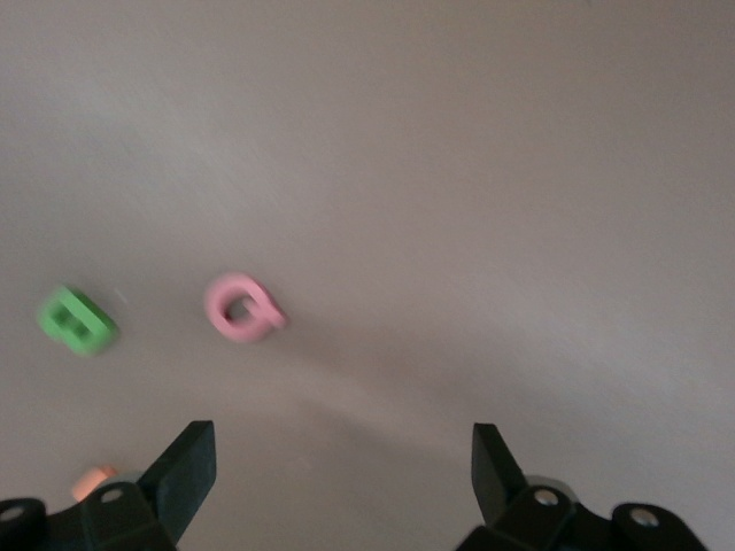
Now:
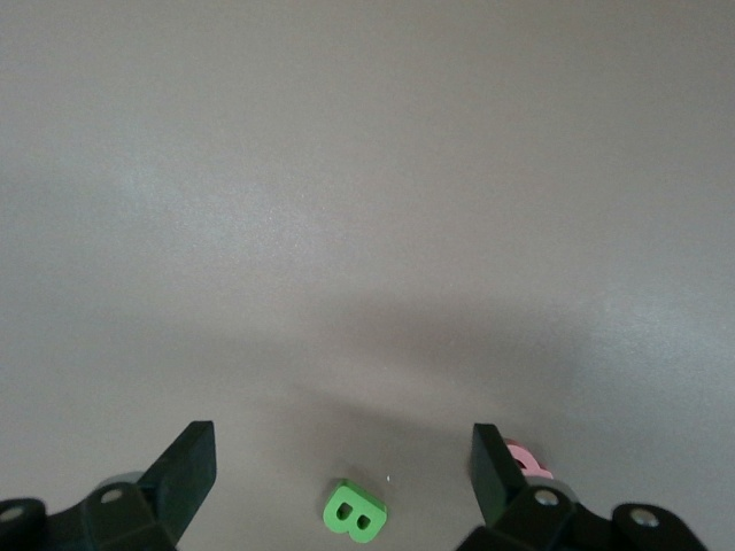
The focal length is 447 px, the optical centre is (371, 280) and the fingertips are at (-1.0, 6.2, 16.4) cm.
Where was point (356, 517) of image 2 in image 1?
[75, 324]
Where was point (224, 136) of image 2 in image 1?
out of view
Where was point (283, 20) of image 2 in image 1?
out of view
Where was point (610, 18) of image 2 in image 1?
out of view
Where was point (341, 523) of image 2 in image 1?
[57, 328]
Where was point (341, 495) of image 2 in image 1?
[61, 297]
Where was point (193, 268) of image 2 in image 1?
out of view
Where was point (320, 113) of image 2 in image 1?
out of view
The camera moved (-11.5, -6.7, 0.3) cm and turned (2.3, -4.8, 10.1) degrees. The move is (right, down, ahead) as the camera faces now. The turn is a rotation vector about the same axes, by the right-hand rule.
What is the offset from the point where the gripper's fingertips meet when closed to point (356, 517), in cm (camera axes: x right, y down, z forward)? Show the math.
Match in image 1: (75, 324)
Lens distortion: small
With the camera's turn undone = (75, 324) rotated by (-2.3, 4.8, -10.1) degrees = (137, 386)
Shift in x = 137 − 356 = -219 px
Pixels from centre = 137 − 371 = -234 px
Depth = (focal length × move right − pixels from centre × move ahead) ÷ shift = (447 × (-11.5) − (-234) × 0.3) ÷ (-219) = (-5140.5 − (-70.2)) ÷ (-219) = -5070.3 ÷ (-219) = 23.2 cm
Right of the camera = (x − centre x) × depth ÷ focal length = (356 − 371) × 23.2 ÷ 447 = -0.8 cm
Down from the camera = (y − centre y) × depth ÷ focal length = (517 − 280) × 23.2 ÷ 447 = 12.3 cm
From the fingertips = (right, down, depth) − fingertips = (-0.8, 12.3, 23.2) − (-1.0, 6.2, 16.4) = (0.2, 6.1, 6.8) cm
Between the fingers? no
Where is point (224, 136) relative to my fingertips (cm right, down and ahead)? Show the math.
Match in image 1: out of view, so can't triangulate
Depth by eye ≈ 24.6 cm
Right of the camera = (x − centre x) × depth ÷ focal length = (224 − 371) × 24.6 ÷ 447 = -8.1 cm
Down from the camera = (y − centre y) × depth ÷ focal length = (136 − 280) × 24.6 ÷ 447 = -7.9 cm
From the fingertips = (right, down, depth) − fingertips = (-8.1, -7.9, 24.6) − (-1.0, 6.2, 16.4) = (-7.1, -14.1, 8.2) cm
Between the fingers? no
